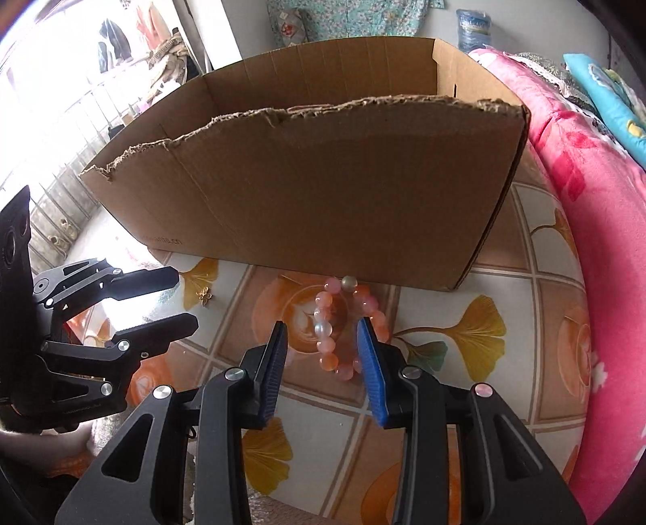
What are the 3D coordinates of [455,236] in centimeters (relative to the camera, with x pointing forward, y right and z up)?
(9.4, 5.8, 1.3)

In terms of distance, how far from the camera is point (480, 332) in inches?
4.58

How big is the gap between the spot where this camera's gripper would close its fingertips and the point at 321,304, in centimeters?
2.0

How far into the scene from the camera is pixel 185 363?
143 mm

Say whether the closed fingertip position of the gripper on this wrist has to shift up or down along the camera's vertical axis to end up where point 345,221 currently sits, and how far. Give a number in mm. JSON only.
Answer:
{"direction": "up", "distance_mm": 56}

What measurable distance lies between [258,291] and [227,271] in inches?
1.33

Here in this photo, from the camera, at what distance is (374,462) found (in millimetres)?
94

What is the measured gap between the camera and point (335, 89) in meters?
0.23

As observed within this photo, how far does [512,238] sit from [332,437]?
174 millimetres

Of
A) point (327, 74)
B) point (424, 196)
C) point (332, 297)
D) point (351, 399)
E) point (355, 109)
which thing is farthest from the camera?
point (327, 74)

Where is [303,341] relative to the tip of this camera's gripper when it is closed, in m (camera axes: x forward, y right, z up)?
(0.009, -0.011, -0.006)

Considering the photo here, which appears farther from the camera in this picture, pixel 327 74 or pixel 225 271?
pixel 327 74

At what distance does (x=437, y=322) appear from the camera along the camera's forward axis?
0.416 feet

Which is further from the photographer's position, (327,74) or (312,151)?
(327,74)

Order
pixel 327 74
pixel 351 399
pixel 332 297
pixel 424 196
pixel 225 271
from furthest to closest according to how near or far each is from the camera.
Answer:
pixel 327 74
pixel 225 271
pixel 332 297
pixel 351 399
pixel 424 196

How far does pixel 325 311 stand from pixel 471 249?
84 millimetres

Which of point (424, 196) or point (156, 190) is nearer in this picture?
point (424, 196)

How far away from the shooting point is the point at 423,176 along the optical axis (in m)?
0.07

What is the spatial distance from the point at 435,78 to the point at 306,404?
0.997 feet

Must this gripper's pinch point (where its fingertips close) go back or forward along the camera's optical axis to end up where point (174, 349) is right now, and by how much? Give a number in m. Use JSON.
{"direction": "forward", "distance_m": 0.021}

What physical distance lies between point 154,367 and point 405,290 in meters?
0.18

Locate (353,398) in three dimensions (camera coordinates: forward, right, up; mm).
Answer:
(115, 17, -68)

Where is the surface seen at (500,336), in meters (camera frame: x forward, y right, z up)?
(0.111, 0.104, -0.039)

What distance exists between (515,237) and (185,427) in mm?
216

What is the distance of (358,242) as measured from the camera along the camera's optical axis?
0.12 m

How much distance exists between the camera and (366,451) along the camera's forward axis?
3.85 inches

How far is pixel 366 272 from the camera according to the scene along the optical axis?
0.14 meters
